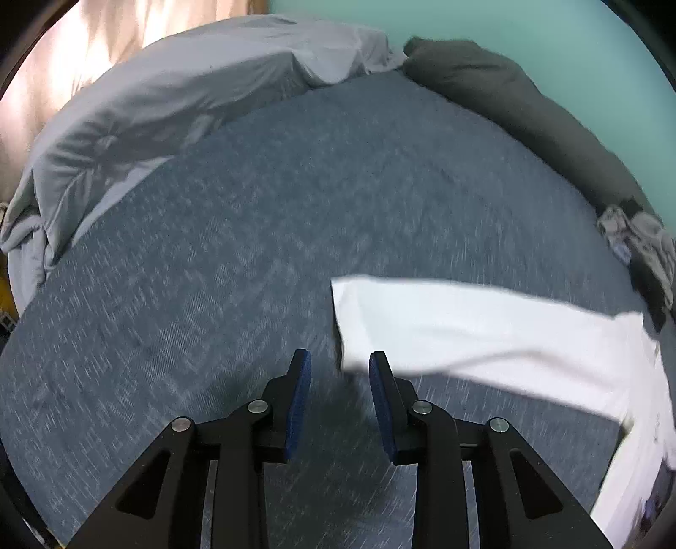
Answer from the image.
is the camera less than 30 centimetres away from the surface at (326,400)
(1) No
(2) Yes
2

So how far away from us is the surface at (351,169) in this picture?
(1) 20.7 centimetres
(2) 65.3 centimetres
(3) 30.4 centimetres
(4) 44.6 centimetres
3

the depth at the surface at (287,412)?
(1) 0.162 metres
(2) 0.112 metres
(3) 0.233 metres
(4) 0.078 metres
4

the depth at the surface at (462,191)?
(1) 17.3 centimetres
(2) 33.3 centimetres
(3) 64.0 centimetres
2

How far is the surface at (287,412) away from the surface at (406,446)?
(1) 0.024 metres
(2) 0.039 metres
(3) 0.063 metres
2

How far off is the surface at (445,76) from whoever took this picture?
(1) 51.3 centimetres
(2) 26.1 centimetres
1

